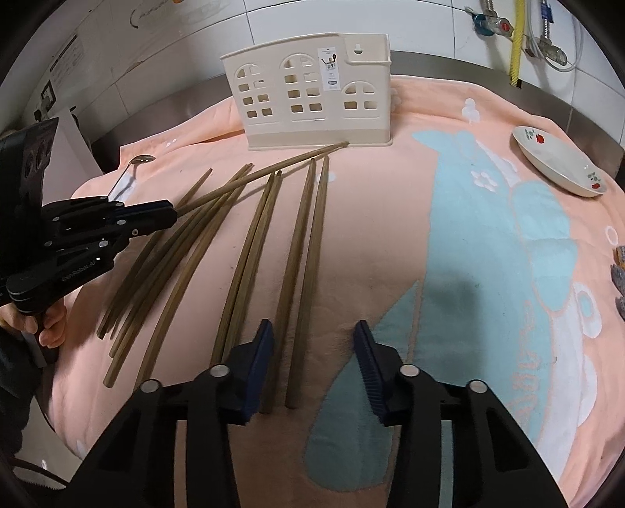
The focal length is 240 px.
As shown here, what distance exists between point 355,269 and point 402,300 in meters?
0.037

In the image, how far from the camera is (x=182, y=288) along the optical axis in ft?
0.536

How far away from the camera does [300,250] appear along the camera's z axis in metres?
0.169

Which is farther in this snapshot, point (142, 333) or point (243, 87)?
point (243, 87)

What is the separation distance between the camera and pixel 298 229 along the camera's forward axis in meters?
0.181

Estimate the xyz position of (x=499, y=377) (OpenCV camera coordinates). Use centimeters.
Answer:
(10.5, 6.3, 9.3)

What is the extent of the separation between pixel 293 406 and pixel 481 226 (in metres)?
0.187

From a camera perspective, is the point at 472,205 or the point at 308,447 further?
the point at 472,205

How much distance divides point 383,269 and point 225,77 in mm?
389

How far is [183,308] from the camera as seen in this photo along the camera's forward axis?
15.3cm

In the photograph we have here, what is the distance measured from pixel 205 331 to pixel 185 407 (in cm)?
8.7

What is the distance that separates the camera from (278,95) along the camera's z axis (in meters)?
0.222

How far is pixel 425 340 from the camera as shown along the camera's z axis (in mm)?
117

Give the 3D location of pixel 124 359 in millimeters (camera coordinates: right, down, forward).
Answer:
(-143, 72, 131)

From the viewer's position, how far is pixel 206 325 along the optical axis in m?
0.144

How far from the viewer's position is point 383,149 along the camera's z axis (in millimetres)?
249

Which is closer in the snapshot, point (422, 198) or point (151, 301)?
point (151, 301)

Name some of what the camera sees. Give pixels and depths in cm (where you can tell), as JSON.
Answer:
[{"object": "flowered plate", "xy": [559, 164]}, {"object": "held chopstick", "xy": [274, 168], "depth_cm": 23.4}, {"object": "holder", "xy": [313, 102], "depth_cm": 22.3}]
